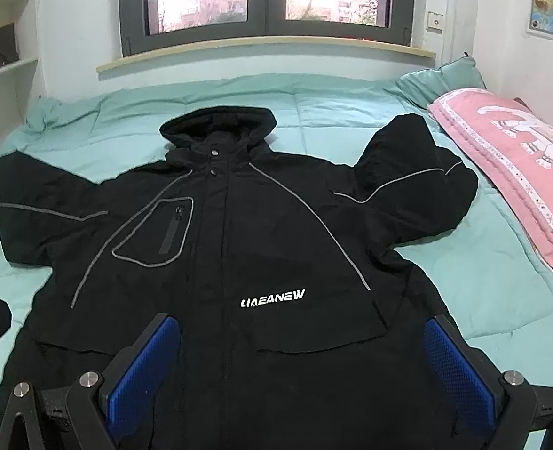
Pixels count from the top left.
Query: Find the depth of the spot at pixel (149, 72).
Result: The z-distance from the camera to the spot at pixel (149, 72) is 937mm.
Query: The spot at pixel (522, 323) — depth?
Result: The spot at pixel (522, 323) sits 272mm from the camera.
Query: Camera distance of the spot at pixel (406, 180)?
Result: The spot at pixel (406, 180) sits 426mm from the camera.
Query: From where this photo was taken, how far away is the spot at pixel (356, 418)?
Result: In this image, the depth of the spot at pixel (356, 418) is roughly 207mm.
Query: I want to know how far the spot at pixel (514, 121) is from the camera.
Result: Judging by eye, the spot at pixel (514, 121) is 548mm from the camera.
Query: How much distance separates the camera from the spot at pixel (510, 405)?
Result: The scene depth at the spot at pixel (510, 405) is 45mm.
